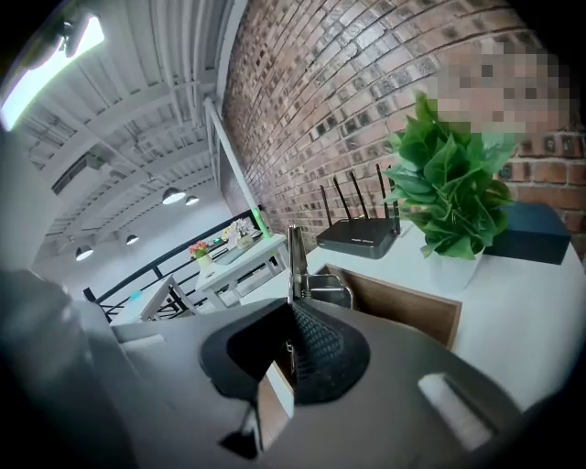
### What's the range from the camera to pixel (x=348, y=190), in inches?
23.1 inches or so.

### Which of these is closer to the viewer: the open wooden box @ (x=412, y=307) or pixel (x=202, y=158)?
That would be the open wooden box @ (x=412, y=307).

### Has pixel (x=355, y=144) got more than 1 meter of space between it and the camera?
no

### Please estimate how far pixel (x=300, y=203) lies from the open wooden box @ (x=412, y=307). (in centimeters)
Roughly 89.7 centimeters.

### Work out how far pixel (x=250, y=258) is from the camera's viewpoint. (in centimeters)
It's about 73.8 centimeters away.

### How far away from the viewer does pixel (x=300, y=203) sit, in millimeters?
Roughly 960 millimeters from the viewpoint.

